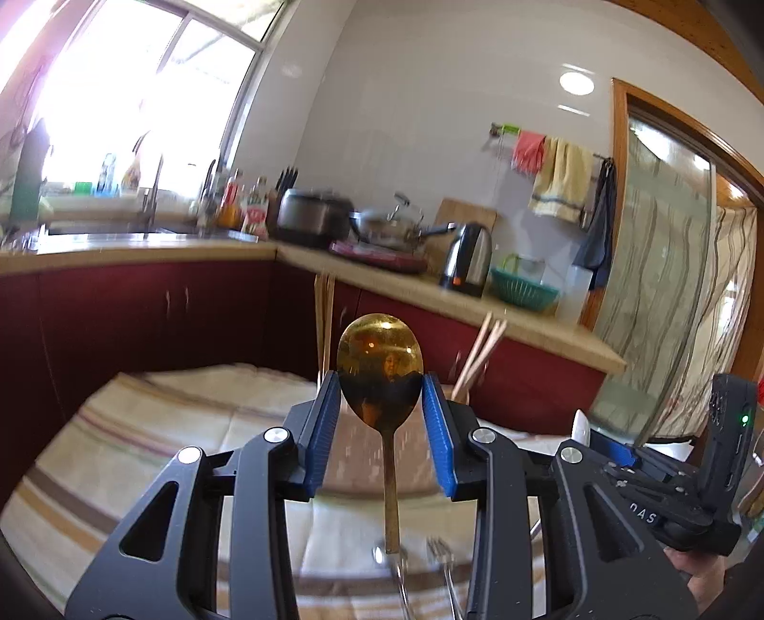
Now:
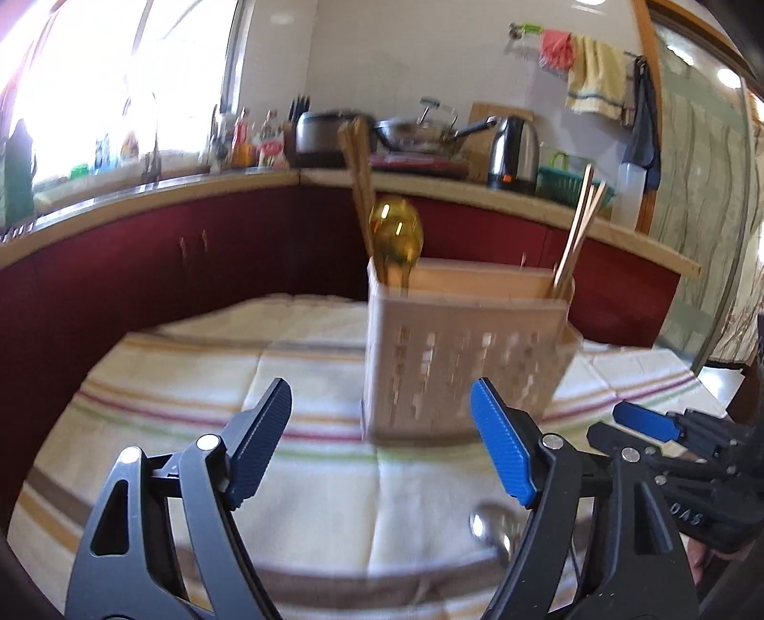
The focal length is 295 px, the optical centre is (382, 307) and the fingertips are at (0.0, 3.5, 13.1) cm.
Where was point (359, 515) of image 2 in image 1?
[296, 536]
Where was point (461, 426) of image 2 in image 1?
[374, 487]
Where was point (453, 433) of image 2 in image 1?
[367, 491]
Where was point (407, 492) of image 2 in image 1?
[331, 526]
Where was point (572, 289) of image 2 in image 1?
[465, 402]
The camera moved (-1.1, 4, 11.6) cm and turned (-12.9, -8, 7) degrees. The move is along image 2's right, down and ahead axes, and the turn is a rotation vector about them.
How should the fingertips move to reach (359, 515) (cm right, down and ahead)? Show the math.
Match in image 1: (296, 536)
Lens distortion: too large to triangulate
Estimated depth ≈ 17.3 cm
Right of the camera ≈ -1.7 cm
Down from the camera ≈ 15.0 cm
From the fingertips = (right, down, depth) − fingertips = (-1.7, 15.0, 17.3) − (0.0, 3.5, 13.1) = (-1.7, 11.5, 4.2) cm
Between the fingers? no
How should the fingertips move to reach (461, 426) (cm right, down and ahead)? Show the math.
Match in image 1: (374, 487)
Lens distortion: too large to triangulate
Estimated depth ≈ 22.8 cm
Right of the camera ≈ 6.7 cm
Down from the camera ≈ 10.1 cm
From the fingertips = (right, down, depth) − fingertips = (6.7, 10.1, 22.8) − (0.0, 3.5, 13.1) = (6.7, 6.6, 9.7) cm
Between the fingers? no
